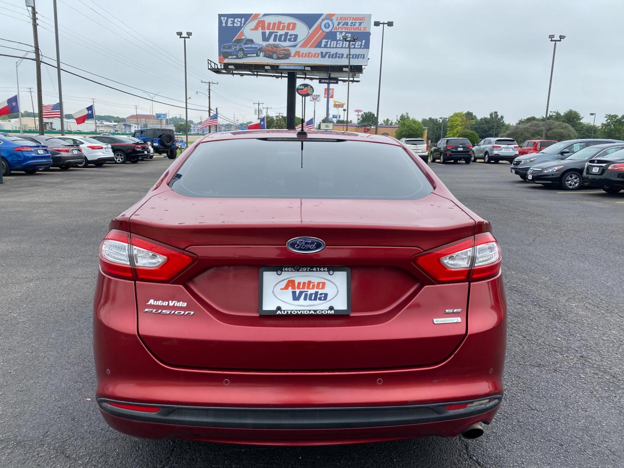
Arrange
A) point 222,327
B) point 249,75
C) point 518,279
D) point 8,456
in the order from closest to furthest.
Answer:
point 222,327
point 8,456
point 518,279
point 249,75

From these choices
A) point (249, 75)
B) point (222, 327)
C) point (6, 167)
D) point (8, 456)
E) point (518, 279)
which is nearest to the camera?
point (222, 327)

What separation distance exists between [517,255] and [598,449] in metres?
4.60

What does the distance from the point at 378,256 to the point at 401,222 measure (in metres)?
0.19

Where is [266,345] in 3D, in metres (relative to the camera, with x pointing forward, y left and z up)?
(1.98, 0.19, -0.45)

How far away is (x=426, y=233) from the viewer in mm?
2045

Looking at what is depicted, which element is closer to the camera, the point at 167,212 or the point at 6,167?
the point at 167,212

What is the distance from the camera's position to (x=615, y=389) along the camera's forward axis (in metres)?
3.28

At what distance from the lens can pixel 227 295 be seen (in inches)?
79.8

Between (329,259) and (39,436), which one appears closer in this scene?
(329,259)

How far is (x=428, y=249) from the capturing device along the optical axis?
80.5 inches

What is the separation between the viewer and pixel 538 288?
17.7 ft

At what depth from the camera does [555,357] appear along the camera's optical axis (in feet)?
12.3

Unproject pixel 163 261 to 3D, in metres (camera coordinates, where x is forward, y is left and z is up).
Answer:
(2.03, 0.61, -0.12)

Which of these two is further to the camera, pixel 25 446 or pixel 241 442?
pixel 25 446

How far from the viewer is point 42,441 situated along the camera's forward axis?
2.65m

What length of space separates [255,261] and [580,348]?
3.14 m

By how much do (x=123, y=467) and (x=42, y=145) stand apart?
64.9 ft

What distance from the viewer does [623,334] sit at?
13.8ft

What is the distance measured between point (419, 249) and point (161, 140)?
39.0 metres

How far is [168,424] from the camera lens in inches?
79.0

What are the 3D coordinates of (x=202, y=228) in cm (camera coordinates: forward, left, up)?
(201, 45, 2)

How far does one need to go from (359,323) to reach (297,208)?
0.58 metres
